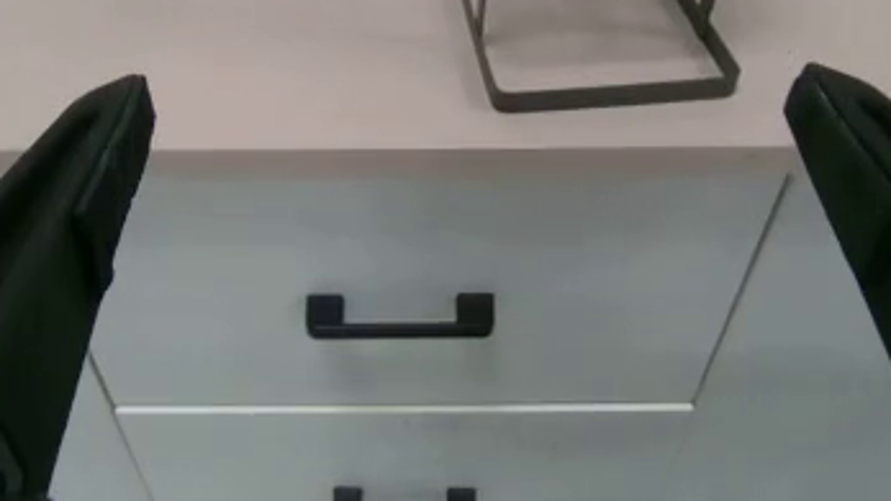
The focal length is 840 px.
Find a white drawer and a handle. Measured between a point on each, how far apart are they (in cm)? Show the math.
White drawer: at (563, 471), depth ≈ 59.0 cm
Handle: at (324, 304), depth ≈ 44.6 cm
Offset across the image ≈ 20.8 cm
Depth offset = 59.0 − 44.6 = 14.4 cm
Total distance = √(offset across the image² + depth offset²) = √(20.8² + 14.4²) = 25.3 cm
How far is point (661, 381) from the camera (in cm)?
51.5
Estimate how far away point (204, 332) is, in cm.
46.5
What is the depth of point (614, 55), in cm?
41.2
